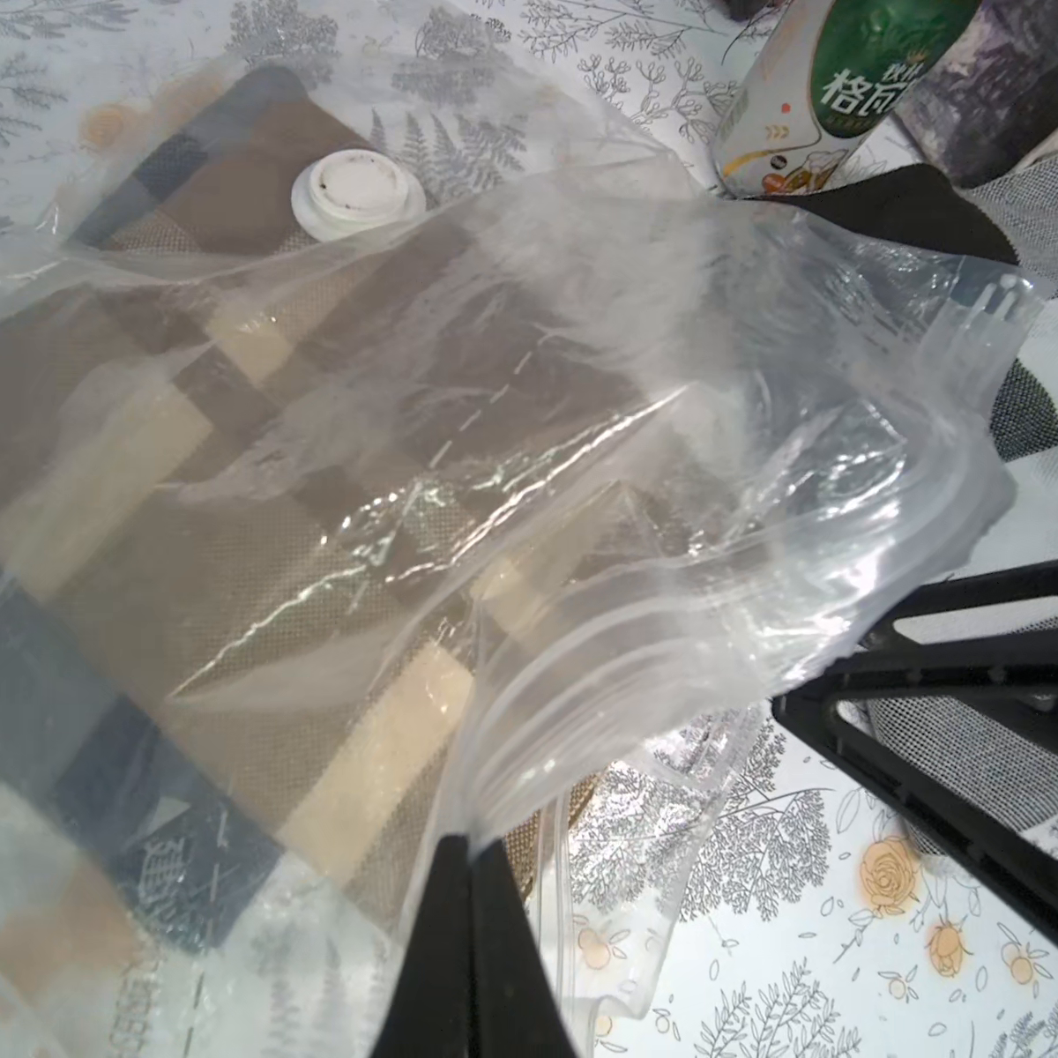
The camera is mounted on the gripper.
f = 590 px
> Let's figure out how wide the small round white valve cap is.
0.041 metres
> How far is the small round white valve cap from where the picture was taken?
0.288 metres
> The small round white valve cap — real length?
0.062 metres
